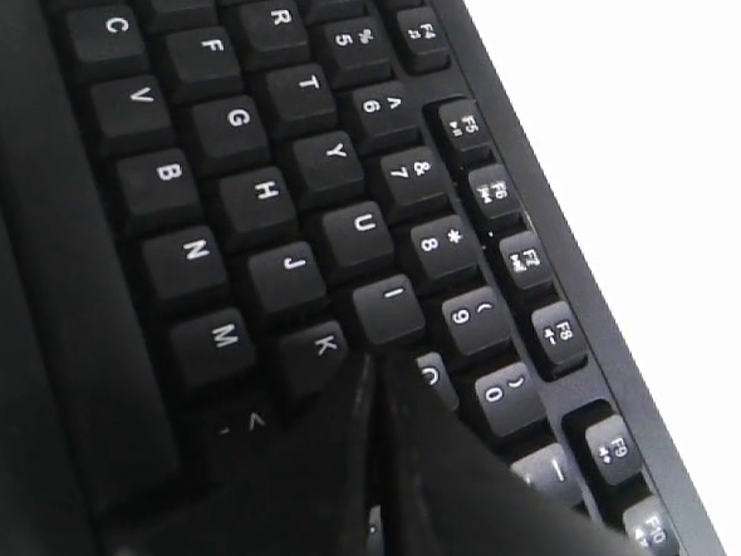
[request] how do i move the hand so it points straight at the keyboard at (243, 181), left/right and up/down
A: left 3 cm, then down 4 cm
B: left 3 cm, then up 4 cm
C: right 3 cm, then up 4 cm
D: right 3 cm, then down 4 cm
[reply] B
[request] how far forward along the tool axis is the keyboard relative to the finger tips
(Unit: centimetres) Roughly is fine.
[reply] 4 cm.
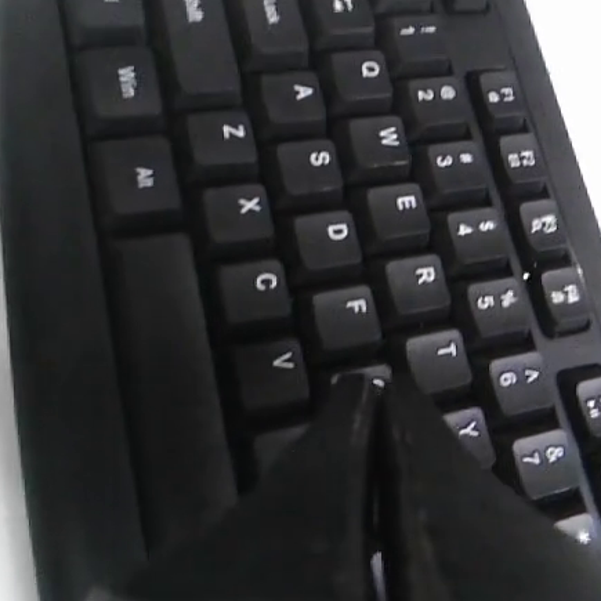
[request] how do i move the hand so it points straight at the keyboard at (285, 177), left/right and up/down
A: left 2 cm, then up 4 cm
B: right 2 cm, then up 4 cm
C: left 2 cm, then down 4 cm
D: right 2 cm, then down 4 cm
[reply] A
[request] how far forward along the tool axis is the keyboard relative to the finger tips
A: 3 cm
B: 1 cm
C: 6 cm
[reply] C
